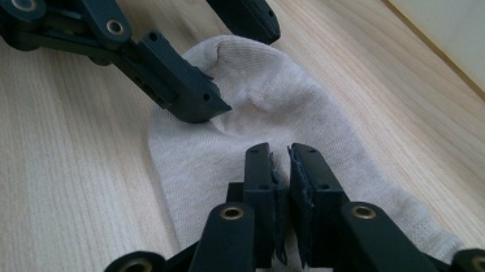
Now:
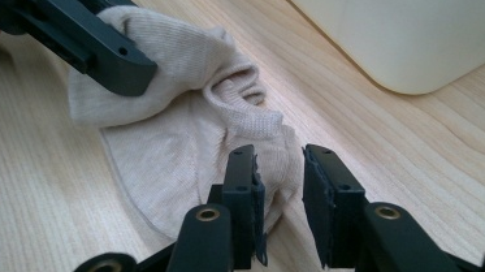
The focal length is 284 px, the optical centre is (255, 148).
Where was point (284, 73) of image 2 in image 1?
[455, 165]
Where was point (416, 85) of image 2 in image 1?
out of view
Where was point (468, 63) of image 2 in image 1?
out of view
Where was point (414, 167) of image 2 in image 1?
out of view
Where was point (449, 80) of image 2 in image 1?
out of view
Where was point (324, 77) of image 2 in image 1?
out of view
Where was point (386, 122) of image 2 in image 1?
out of view
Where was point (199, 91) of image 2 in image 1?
moved
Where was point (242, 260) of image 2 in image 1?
on the gripper
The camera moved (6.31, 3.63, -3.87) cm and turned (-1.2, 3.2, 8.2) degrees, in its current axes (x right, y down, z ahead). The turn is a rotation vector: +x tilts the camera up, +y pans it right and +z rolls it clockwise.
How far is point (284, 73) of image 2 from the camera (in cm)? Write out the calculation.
Same point in image 1: (455, 165)
Lens distortion: small
Without the rotation = (455, 165) rotated by (1.2, -3.2, -8.2) degrees = (432, 132)
Disparity in x = 432 − 284 = 148 px
Pixels from centre = 432 − 255 = 177 px
Depth = (focal length × move right − pixels from centre × move ahead) ÷ disparity = (284 × 6.31 − 177 × (-3.87)) ÷ 148 = (1792.04 − (-684.99)) ÷ 148 = 2477.03 ÷ 148 = 16.7 cm
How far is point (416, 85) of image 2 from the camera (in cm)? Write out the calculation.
Same point in image 1: out of view, so can't triangulate
Depth ≈ 14.3 cm
